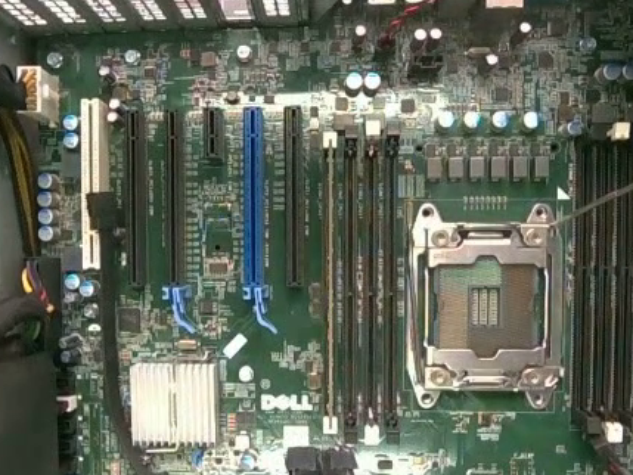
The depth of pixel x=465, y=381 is 292 mm.
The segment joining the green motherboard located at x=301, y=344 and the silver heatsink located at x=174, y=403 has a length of 72 mm.
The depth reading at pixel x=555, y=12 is 302 mm.
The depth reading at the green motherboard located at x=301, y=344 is 298 mm.
